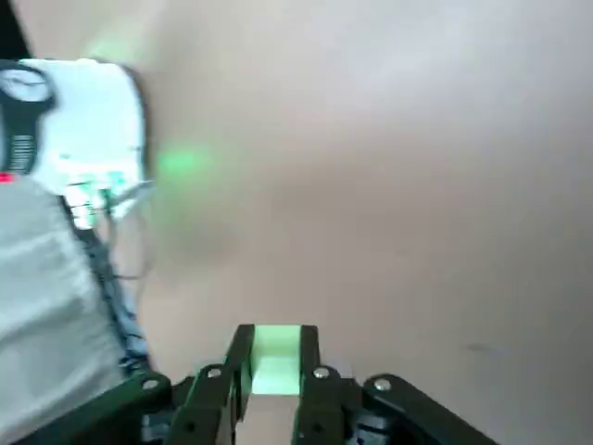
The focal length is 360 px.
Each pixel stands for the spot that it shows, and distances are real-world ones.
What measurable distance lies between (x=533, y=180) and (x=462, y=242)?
0.058 metres

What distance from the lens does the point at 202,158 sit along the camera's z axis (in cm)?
41.3

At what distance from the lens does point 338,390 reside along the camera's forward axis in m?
0.101

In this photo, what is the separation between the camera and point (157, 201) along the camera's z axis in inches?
19.65

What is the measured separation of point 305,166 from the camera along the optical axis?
324 millimetres

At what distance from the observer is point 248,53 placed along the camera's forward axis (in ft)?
1.103

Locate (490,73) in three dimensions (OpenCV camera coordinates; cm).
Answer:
(11.7, -9.4, 21.6)

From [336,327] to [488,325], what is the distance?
134 mm

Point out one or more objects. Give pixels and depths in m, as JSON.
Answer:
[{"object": "green cube", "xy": [276, 369], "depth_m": 0.133}]

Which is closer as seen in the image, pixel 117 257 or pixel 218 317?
pixel 218 317

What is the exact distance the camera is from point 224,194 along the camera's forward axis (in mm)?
403

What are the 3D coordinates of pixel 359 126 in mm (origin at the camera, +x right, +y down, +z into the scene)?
(48, -79, 280)

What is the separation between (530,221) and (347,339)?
0.184 metres

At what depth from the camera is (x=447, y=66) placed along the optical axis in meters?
0.231

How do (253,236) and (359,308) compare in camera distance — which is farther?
(253,236)

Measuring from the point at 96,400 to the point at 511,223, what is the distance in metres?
0.235

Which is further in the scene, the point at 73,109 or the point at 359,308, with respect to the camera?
the point at 73,109

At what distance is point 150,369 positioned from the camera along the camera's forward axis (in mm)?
654
